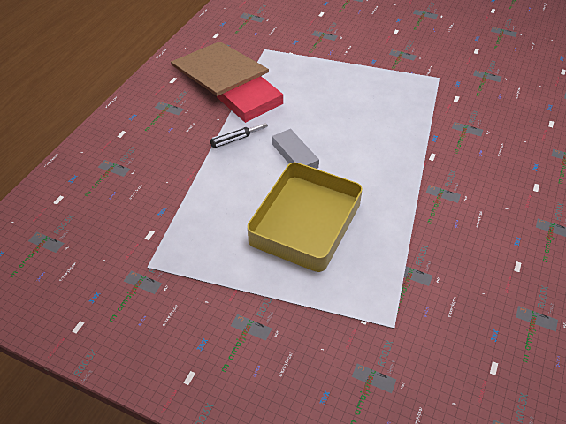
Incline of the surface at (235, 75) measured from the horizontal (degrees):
9 deg
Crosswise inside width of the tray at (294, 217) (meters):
0.129 m
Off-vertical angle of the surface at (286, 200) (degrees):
90 deg
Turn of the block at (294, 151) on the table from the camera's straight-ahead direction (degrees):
31 deg
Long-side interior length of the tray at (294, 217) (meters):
0.163 m
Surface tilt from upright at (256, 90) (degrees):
90 deg
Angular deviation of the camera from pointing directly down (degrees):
41 deg
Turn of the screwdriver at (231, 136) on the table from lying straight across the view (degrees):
28 deg
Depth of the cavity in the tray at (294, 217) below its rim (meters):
0.034 m
